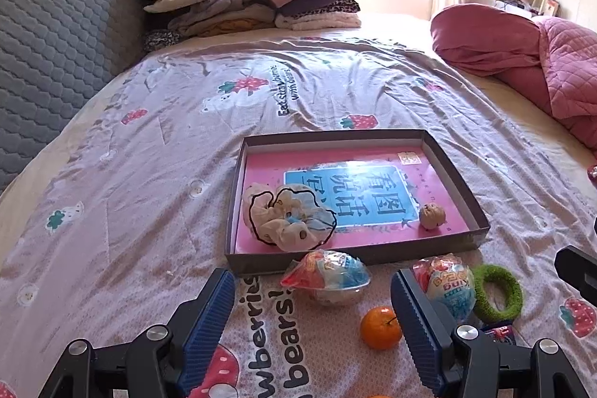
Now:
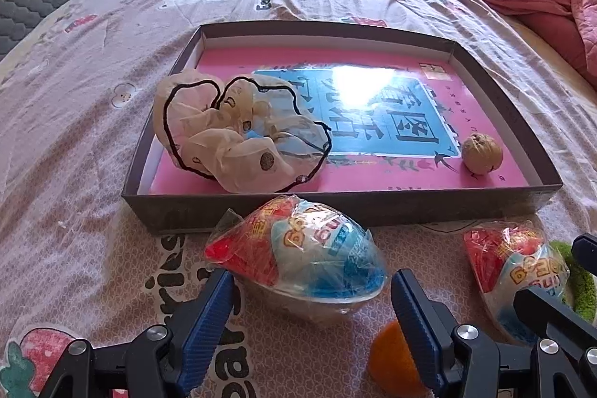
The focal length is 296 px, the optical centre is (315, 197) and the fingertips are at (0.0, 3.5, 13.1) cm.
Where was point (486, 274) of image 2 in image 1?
[423, 283]
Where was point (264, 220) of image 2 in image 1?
[312, 261]
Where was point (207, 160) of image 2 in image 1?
[273, 235]
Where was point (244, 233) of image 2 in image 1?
[304, 268]
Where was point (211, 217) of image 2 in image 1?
[275, 265]
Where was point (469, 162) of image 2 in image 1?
[423, 223]
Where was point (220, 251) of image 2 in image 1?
[292, 279]
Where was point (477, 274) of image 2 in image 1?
[420, 284]
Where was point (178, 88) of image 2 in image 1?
[254, 197]
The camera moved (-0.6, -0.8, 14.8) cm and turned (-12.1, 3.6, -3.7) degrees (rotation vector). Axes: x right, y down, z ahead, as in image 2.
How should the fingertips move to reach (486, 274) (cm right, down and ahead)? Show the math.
Match in image 1: (423, 283)
Lens distortion: too large to triangulate
Depth ≈ 13.3 cm
Right of the camera ≈ 9.0 cm
Down from the camera ≈ 4.1 cm
From the fingertips = (right, down, depth) - fingertips = (9.0, 4.1, 13.3) - (0.0, 3.5, 13.1) = (9.0, 0.6, 0.2) cm
Between the fingers? no
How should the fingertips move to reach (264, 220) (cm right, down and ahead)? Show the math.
Match in image 1: (312, 261)
Lens distortion: too large to triangulate
Depth ≈ 11.7 cm
Right of the camera = (x - centre x) · depth / focal length = (264 - 315) · 11.7 / 296 = -2.0 cm
Down from the camera = (y - centre y) · depth / focal length = (220 - 197) · 11.7 / 296 = 0.9 cm
From the fingertips = (right, down, depth) - fingertips = (-2.0, 0.9, 11.7) - (0.0, 3.5, 13.1) = (-2.0, -2.6, -1.4) cm
Between the fingers? no
